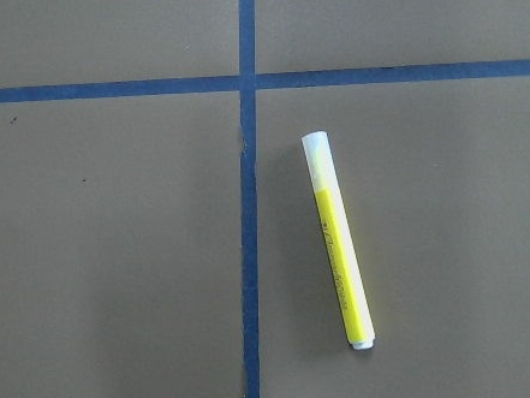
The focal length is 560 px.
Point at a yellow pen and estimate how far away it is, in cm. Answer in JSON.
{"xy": [349, 286], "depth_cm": 33.2}
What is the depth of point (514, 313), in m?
0.332
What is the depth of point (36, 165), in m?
0.373
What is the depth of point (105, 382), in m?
0.356
